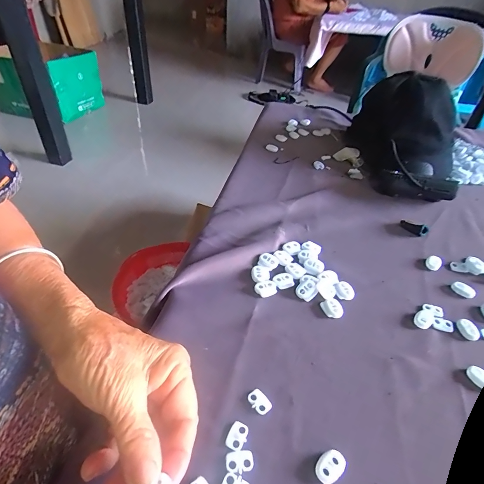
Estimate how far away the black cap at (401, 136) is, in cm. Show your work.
Edge pixels: (406, 71), (406, 197)
True size ≈ 20.3 cm
Size in pixels = 197 − 71 = 126 px
Focal length ≈ 330 px
Distance = focal length × true size / size in pixels = 330 × 20.3 / 126 = 53.2 cm
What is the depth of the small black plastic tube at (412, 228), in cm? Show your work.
Edge pixels: (399, 224), (428, 231)
True size ≈ 4.0 cm
Size in pixels = √((428 − 399)² + (231 − 224)²) = 30 px
Distance = focal length × true size / size in pixels = 330 × 4.0 / 30 = 44.0 cm
